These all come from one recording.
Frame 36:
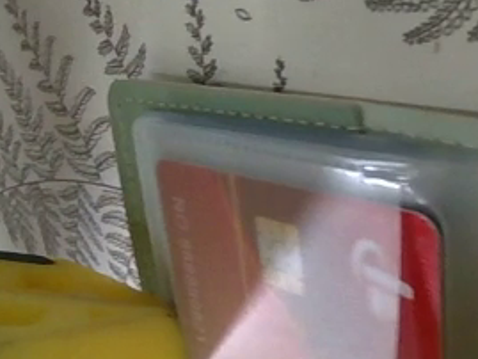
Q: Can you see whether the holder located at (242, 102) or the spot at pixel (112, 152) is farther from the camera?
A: spot at pixel (112, 152)
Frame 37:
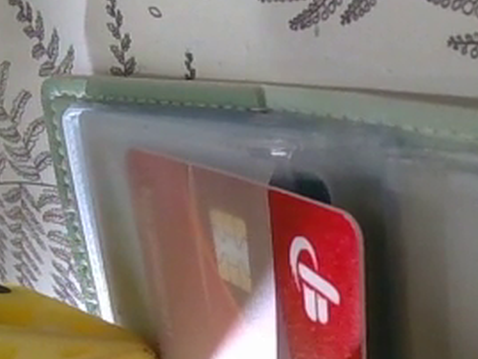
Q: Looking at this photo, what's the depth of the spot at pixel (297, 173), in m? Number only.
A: 0.10
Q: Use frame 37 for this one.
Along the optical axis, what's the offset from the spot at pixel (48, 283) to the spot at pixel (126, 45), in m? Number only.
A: -0.06
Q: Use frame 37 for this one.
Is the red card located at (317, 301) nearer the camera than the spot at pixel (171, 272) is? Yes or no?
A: yes
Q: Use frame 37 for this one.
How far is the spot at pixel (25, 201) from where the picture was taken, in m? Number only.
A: 0.18
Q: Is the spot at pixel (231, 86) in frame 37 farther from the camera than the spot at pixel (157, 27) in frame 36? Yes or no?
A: no
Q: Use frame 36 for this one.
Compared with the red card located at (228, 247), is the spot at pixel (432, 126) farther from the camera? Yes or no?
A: no
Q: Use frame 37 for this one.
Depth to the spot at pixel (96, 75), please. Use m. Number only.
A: 0.14
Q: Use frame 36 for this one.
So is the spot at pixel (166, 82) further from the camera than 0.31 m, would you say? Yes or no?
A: no
